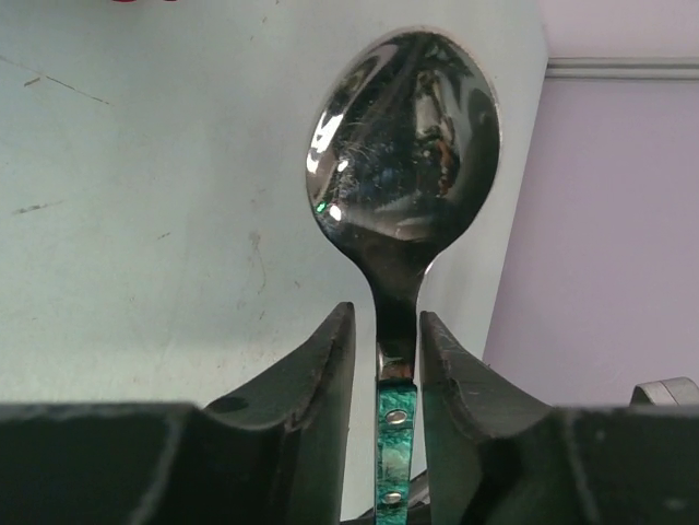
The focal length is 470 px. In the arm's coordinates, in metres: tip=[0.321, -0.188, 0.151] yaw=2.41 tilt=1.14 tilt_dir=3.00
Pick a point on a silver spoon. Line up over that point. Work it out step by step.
Silver spoon: at (404, 144)
Spot straight below the gripper: (116, 251)
Offset right in the image ~ 0.004 m
Offset up in the image ~ 0.054 m
Image right, in the arm's axes = (cos(yaw), sin(yaw)) = (cos(2.41), sin(2.41)) = (-0.744, 0.668)
Image up, in the arm's axes = (-sin(yaw), cos(yaw)) = (-0.668, -0.744)
Move = offset right * image right + offset up * image up = 0.004 * (-0.744, 0.668) + 0.054 * (-0.668, -0.744) = (-0.039, -0.038) m
Target = tip + move = (0.321, -0.188) + (-0.039, -0.038) = (0.282, -0.226) m
Distance to move = sqrt((-0.039)**2 + (-0.038)**2) = 0.054 m
Already lined up (within 0.02 m)? 0.054 >= 0.02, so no
